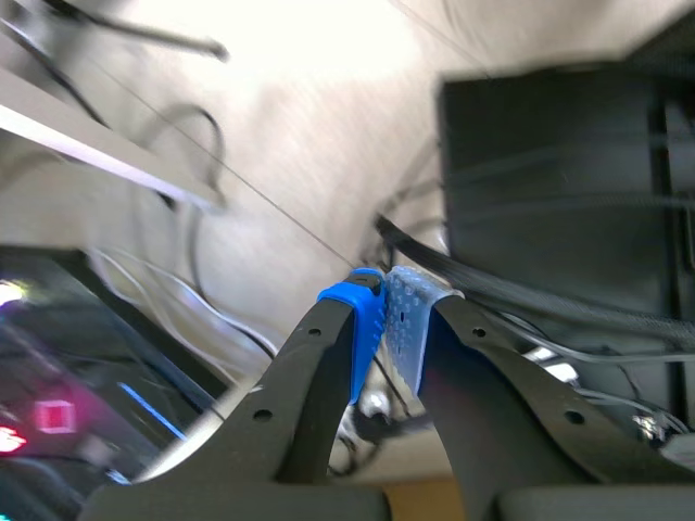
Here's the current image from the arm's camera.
- Is the point at (310, 139) nearer than 65 centimeters to the camera or not? (yes/no)
- No
- Could you work out the distance between the point at (207, 145) and the point at (117, 294)? Tell me briefly.
- Close to 36.4 centimeters.
- Measure the straight-line distance from the point at (586, 42) to the point at (310, 139). Tell me briefly.
- Just about 58.8 centimeters.
